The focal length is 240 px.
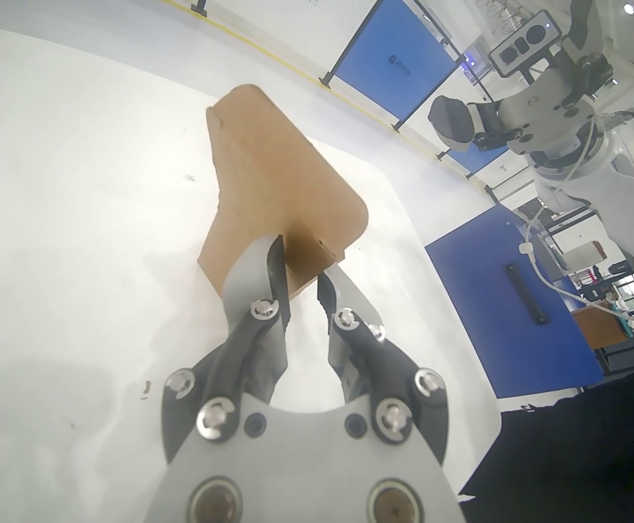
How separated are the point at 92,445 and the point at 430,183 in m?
3.861

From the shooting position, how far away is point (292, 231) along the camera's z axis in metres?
0.103

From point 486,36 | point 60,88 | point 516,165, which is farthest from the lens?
point 516,165

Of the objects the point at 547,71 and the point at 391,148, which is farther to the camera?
the point at 391,148

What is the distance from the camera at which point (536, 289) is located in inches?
18.10

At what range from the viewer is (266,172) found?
0.311 ft

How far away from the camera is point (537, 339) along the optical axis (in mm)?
448

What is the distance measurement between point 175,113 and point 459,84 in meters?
4.251

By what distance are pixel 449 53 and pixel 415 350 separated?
4.013m

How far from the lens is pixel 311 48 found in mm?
2488

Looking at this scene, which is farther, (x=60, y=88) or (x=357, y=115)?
(x=357, y=115)

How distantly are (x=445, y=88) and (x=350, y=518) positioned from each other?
4.359 m

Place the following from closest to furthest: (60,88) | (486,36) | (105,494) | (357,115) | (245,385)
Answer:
1. (245,385)
2. (105,494)
3. (60,88)
4. (357,115)
5. (486,36)

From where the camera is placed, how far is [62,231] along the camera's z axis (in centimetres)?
16.8

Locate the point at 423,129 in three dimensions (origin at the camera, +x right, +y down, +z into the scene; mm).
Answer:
(1838, -2094, 3671)

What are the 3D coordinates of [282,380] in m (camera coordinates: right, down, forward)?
(-0.023, 0.106, 0.210)

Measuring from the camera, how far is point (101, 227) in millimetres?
186

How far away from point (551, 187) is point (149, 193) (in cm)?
45.0

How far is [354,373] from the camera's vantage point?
3.05 inches

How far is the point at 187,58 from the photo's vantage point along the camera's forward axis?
5.241 ft

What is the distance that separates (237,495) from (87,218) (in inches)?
9.02

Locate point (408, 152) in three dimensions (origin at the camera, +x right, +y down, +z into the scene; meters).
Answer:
(1.465, -1.592, 3.405)

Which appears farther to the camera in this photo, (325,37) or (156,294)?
(325,37)
